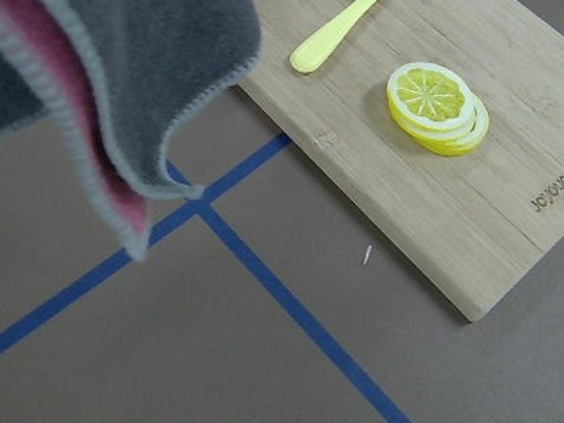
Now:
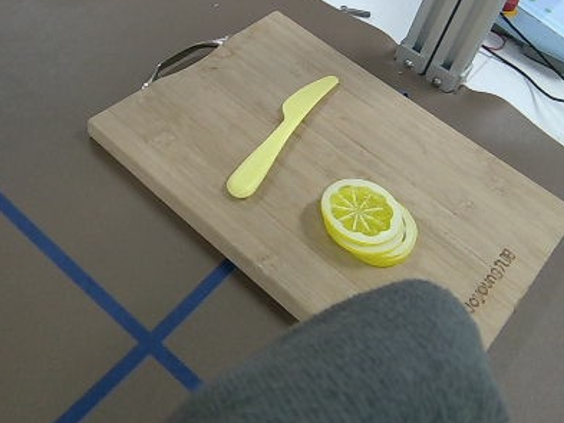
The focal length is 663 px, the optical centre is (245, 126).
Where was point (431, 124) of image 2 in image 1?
[521, 15]
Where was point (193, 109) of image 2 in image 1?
out of view
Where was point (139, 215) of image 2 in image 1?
hidden
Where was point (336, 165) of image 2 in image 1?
[409, 49]
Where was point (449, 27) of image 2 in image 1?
out of view
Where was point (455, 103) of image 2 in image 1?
out of view
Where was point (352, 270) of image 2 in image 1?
[412, 155]
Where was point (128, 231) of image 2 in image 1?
hidden
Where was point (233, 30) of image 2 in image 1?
out of view
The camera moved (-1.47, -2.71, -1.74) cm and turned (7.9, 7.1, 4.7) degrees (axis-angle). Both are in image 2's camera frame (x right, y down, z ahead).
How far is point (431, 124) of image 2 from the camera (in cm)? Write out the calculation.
Same point in image 1: (521, 15)
Lens distortion: small
Without the rotation = (521, 15) rotated by (-7.9, -7.1, -4.7) degrees = (420, 92)
Parallax in y = 92 - 124 = -32 px
Pixels from centre = 92 - 126 = -34 px
Depth = (focal length × move down - pixels from centre × move ahead) / parallax = (663 × (-2.71) - (-34) × (-1.74)) / (-32) = (-1796.73 - 59.16) / (-32) = -1855.89 / (-32) = 58.0 cm
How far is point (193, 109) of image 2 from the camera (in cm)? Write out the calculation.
Same point in image 1: out of view, so can't triangulate
Depth by eye ≈ 55.4 cm
